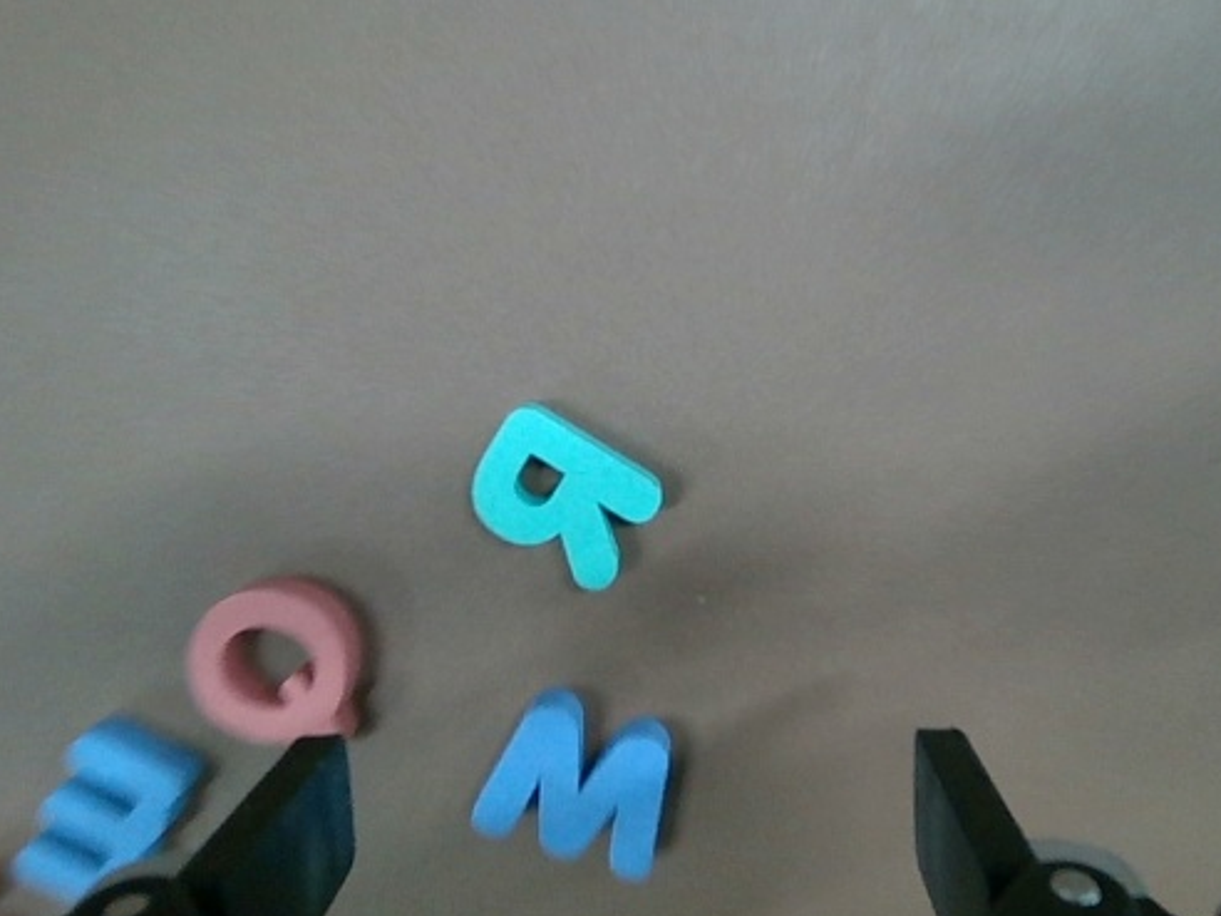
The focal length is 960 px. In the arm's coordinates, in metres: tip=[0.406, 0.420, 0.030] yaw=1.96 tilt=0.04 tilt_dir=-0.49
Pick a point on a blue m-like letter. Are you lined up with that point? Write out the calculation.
Blue m-like letter: pixel (539, 763)
Where the gripper would land: (649, 662)
Offset right in the image ≈ -0.022 m
Offset up in the image ≈ -0.016 m
Image right, in the arm's axes = (cos(yaw), sin(yaw)) = (cos(1.96), sin(1.96)) = (-0.379, 0.925)
Image up, in the arm's axes = (-sin(yaw), cos(yaw)) = (-0.925, -0.379)
Move = offset right × image right + offset up × image up = -0.022 × (-0.379, 0.925) + (-0.016) × (-0.925, -0.379) = (0.023, -0.014) m
New position = tip + move = (0.406, 0.420) + (0.023, -0.014) = (0.429, 0.406) m
Distance to move = √(0.023² + (-0.014)²) = 0.027 m
Lined up (within 0.02 m)? 0.027 ≥ 0.02, so no
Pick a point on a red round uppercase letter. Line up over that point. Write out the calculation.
Red round uppercase letter: pixel (313, 701)
Where the gripper would land: (649, 662)
Offset right in the image ≈ -0.068 m
Offset up in the image ≈ -0.005 m
Image right, in the arm's axes = (cos(yaw), sin(yaw)) = (cos(1.96), sin(1.96)) = (-0.379, 0.925)
Image up, in the arm's axes = (-sin(yaw), cos(yaw)) = (-0.925, -0.379)
Move = offset right × image right + offset up × image up = -0.068 × (-0.379, 0.925) + (-0.005) × (-0.925, -0.379) = (0.030, -0.061) m
New position = tip + move = (0.406, 0.420) + (0.030, -0.061) = (0.436, 0.359) m
Distance to move = √(0.030² + (-0.061)²) = 0.068 m
Lined up to begin with (within 0.02 m)? 0.068 ≥ 0.02, so no
